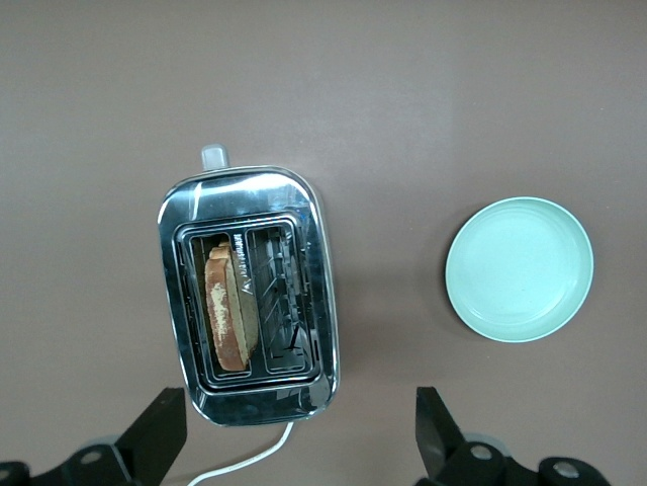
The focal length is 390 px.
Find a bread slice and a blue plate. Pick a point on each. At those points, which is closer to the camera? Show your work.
Bread slice: pixel (235, 334), depth ≈ 32.2 cm
Blue plate: pixel (520, 260), depth ≈ 53.4 cm
Comparison: 32.2 < 53.4
Answer: bread slice
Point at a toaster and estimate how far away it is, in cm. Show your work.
Location: (261, 212)
Edges: (232, 168), (269, 422)
Apparent size = √((269 - 232)² + (422 - 168)²) = 257 px
True size ≈ 24.4 cm
Distance from the camera = focal length · true size / apparent size = 390 · 24.4 / 257 = 37.0 cm
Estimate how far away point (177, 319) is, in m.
0.366
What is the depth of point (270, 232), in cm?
37.1
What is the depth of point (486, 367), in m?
0.563
